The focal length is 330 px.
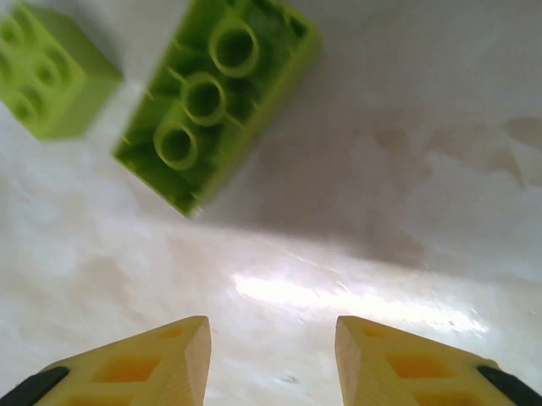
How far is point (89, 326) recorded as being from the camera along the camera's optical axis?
0.515 feet

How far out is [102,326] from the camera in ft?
0.508

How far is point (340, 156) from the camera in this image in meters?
0.108

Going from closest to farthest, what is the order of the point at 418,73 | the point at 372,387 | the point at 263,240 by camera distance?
the point at 372,387 < the point at 418,73 < the point at 263,240

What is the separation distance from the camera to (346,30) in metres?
0.098

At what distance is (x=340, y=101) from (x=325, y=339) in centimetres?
8.7

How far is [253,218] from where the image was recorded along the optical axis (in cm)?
12.2

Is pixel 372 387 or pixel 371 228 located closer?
pixel 372 387

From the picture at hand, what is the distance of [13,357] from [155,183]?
0.502 ft

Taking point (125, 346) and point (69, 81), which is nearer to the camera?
point (125, 346)

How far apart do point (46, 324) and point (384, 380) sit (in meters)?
0.171

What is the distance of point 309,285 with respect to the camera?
12.3 centimetres

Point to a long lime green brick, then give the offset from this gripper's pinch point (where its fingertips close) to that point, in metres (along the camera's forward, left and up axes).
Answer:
(216, 97), offset (0.007, 0.017, 0.068)

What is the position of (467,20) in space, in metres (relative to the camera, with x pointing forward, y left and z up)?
(0.091, -0.054, 0.051)

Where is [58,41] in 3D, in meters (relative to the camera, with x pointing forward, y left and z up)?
(0.102, 0.066, 0.051)

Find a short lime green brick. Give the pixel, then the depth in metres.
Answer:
(47, 73), 0.105 metres

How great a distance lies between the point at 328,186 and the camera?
112 mm

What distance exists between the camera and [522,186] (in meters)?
0.098

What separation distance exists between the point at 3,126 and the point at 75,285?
75 millimetres
